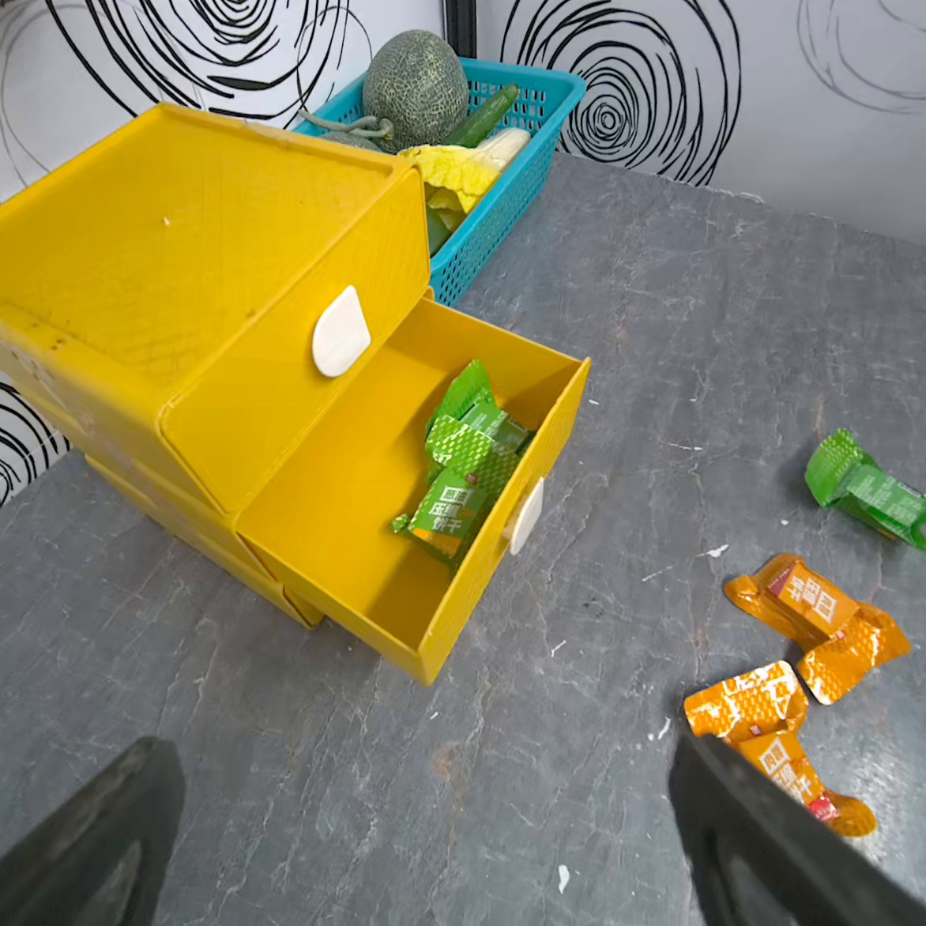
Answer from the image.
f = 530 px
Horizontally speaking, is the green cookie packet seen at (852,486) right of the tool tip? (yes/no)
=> Yes.
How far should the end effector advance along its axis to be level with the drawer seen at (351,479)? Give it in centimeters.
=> Roughly 23.9 cm.
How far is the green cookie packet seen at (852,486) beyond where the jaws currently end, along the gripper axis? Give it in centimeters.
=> Roughly 26.4 cm.
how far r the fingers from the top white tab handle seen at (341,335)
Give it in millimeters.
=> Roughly 202 mm.
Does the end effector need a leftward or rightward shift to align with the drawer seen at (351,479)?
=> Left.
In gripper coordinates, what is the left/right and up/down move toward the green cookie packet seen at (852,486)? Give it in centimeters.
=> Right 30.5 cm; down 9.9 cm.
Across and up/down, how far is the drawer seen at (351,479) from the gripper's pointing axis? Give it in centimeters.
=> Left 4.6 cm; down 8.1 cm.
